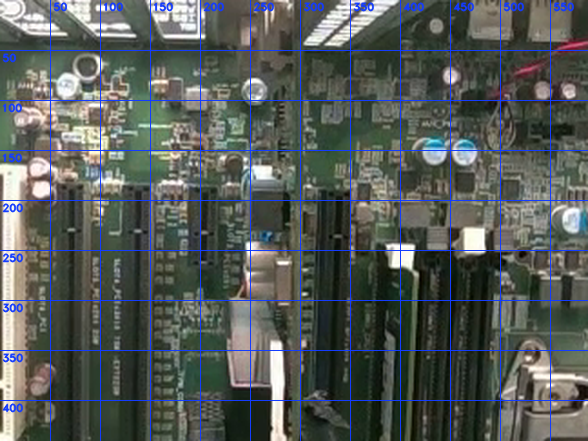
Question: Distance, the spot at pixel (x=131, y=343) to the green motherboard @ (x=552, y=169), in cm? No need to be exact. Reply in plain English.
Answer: About 15 cm apart.

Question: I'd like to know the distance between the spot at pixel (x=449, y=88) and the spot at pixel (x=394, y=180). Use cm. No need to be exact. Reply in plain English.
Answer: About 3 cm, straight-line.

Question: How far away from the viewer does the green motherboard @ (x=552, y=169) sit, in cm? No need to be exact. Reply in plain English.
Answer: Approximately 24 cm.

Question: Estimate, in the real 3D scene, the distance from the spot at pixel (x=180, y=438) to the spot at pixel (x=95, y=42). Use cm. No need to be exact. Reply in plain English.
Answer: Best guess: 13 cm.

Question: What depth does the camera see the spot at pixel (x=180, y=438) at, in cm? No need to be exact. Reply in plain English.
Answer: Roughly 23 cm.

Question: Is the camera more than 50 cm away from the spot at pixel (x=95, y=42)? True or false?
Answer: False.

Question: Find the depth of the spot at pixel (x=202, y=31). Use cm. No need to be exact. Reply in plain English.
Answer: About 20 cm.

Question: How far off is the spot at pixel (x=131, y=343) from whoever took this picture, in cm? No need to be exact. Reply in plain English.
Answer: 23 cm, roughly.

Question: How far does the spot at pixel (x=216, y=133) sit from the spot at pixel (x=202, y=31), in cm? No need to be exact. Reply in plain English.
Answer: It's about 3 cm.

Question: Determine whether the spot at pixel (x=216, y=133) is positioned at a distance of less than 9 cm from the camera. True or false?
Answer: False.

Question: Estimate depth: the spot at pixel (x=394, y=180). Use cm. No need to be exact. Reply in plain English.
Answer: I'd say 23 cm.

